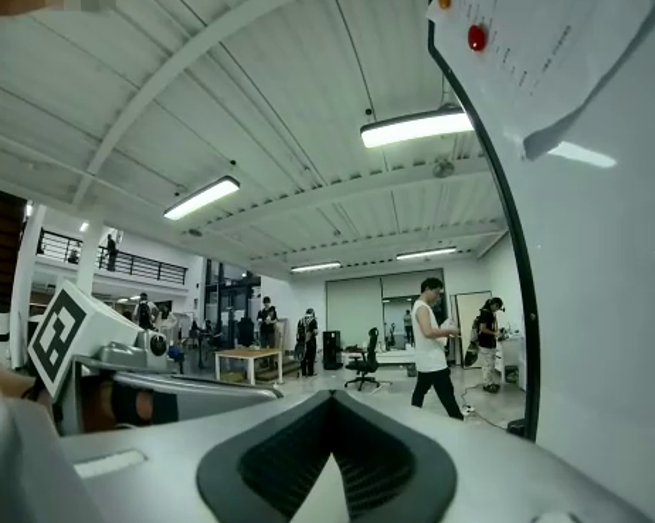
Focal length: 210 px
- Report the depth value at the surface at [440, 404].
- The camera depth at the surface at [440, 404] is 2.45 metres.
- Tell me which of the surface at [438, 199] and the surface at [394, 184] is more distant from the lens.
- From the camera's viewpoint, the farther of the surface at [438, 199] and the surface at [394, 184] is the surface at [438, 199].
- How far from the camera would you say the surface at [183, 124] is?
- The surface at [183, 124] appears at a camera distance of 1.61 metres.
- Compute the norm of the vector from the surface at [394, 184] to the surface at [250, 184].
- A string stretched from the surface at [394, 184] to the surface at [250, 184] would measure 1.74 metres.
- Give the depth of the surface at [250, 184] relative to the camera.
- The surface at [250, 184] sits 2.59 metres from the camera.
